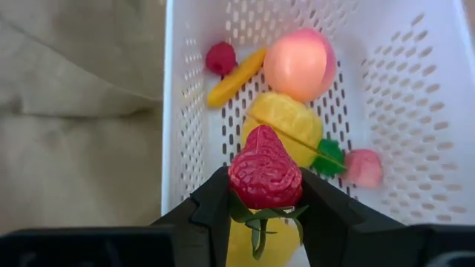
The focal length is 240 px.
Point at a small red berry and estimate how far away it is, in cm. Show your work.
Pixel: (220, 57)
Edges: (214, 72), (230, 44)
Apparent size = √((230 − 214)² + (72 − 44)²) = 32 px
Real size ≈ 2.6 cm
Depth = focal length × real size ÷ apparent size = 240 × 2.6 ÷ 32 = 19.5 cm
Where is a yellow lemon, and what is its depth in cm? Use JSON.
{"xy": [286, 130], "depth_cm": 14.7}
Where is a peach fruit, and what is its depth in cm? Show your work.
Pixel: (300, 66)
Edges: (273, 88), (329, 44)
Apparent size = √((329 − 273)² + (88 − 44)²) = 71 px
Real size ≈ 4.9 cm
Depth = focal length × real size ÷ apparent size = 240 × 4.9 ÷ 71 = 16.6 cm
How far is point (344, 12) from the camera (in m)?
0.179
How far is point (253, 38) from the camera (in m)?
0.197
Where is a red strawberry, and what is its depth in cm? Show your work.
Pixel: (264, 176)
Edges: (236, 192), (290, 156)
Apparent size = √((290 − 236)² + (192 − 156)²) = 65 px
Real size ≈ 2.5 cm
Depth = focal length × real size ÷ apparent size = 240 × 2.5 ÷ 65 = 9.2 cm
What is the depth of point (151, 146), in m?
0.204
